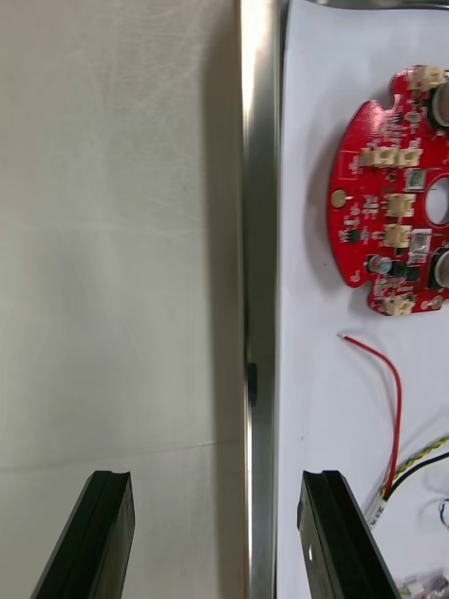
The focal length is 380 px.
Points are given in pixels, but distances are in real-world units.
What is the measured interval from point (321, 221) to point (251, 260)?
0.109 feet

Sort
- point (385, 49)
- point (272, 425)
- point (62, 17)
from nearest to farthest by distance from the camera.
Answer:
point (62, 17), point (385, 49), point (272, 425)

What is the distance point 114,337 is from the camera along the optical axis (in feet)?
0.47

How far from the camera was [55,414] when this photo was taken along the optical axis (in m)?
0.15

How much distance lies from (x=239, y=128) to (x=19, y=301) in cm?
10.1

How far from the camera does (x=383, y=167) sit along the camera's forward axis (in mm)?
146

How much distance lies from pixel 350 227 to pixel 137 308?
90 mm

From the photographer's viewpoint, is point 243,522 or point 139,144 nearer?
point 139,144

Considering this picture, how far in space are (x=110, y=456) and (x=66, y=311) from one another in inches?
2.58

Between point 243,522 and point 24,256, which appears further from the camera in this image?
point 243,522

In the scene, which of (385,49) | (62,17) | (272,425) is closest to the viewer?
(62,17)

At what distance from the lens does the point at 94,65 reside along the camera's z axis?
120 mm

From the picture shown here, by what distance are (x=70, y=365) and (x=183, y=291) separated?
0.05 metres

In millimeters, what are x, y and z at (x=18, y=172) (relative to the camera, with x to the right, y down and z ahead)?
(-69, -43, 123)

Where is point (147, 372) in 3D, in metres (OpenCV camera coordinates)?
(-0.031, 0.030, 0.151)

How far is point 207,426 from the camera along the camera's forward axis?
16.4 cm

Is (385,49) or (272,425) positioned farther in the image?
(272,425)

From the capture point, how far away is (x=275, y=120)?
13.5 cm

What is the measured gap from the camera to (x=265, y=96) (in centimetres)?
13.3

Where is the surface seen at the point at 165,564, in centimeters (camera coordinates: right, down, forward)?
(-2.8, 12.8, 17.8)

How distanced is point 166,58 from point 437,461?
0.23 m

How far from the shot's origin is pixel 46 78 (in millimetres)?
118

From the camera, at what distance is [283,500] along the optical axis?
18.3cm
